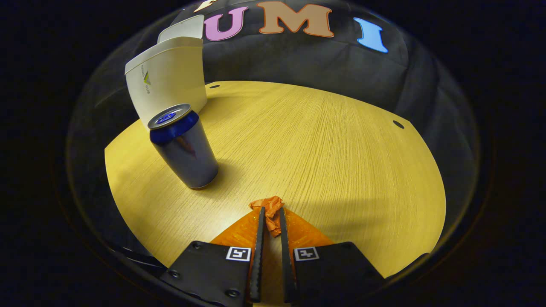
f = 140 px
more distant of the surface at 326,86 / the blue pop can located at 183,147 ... The surface at 326,86
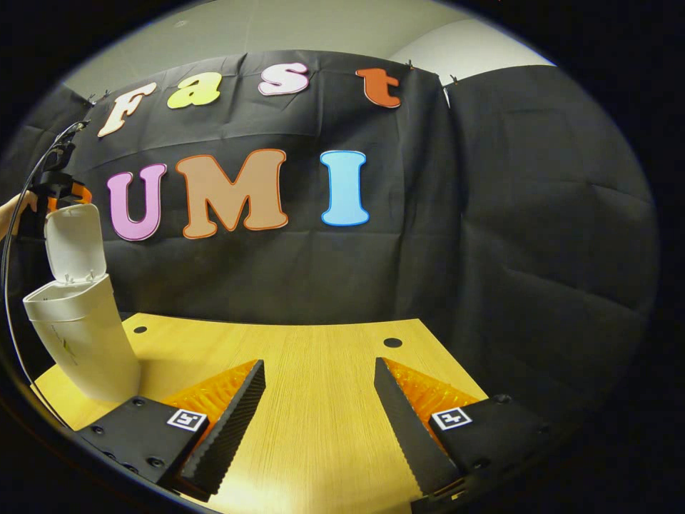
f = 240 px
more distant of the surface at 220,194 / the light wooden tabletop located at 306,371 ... The surface at 220,194
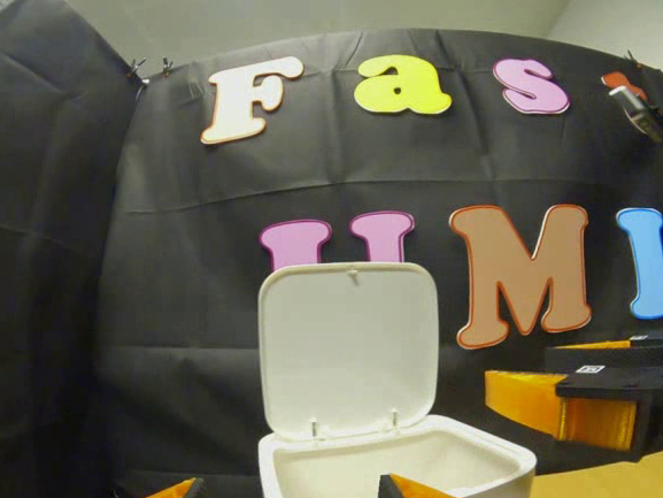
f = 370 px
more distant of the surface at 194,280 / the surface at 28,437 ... The surface at 194,280
